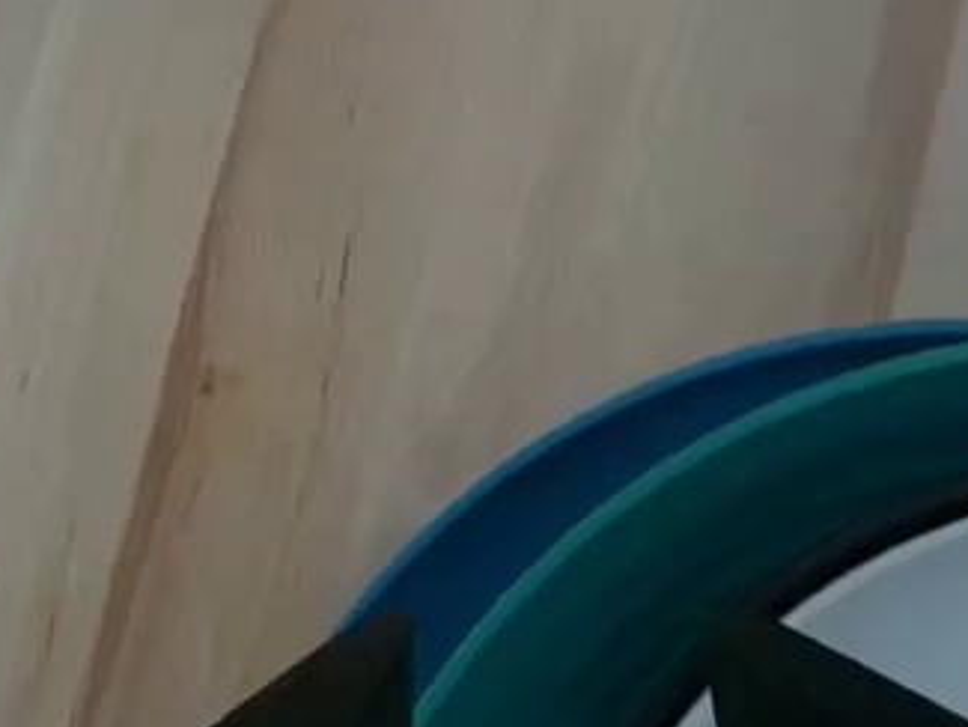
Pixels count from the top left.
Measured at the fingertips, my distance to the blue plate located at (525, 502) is 0.064 m.
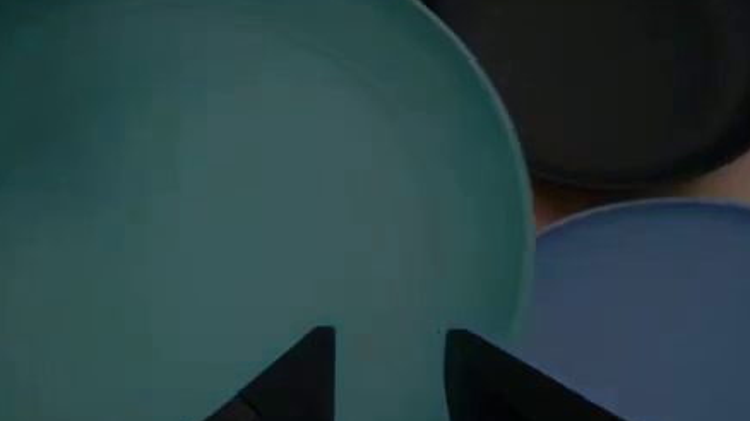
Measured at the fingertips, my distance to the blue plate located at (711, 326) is 0.219 m.
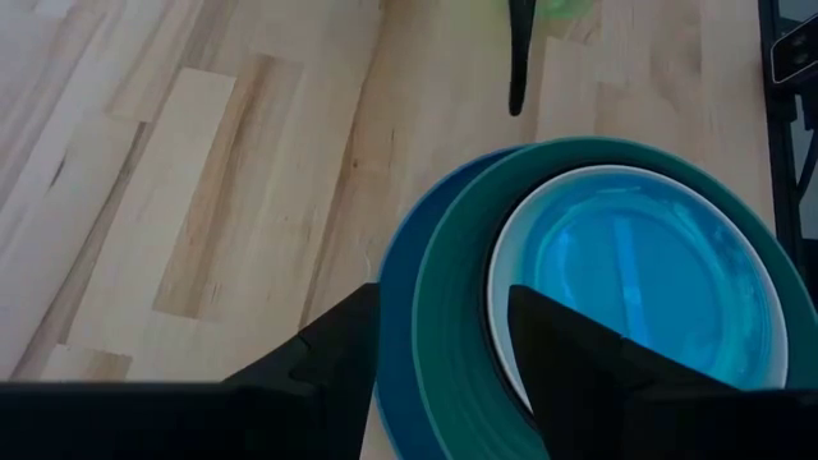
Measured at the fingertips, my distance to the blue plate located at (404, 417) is 0.159 m.
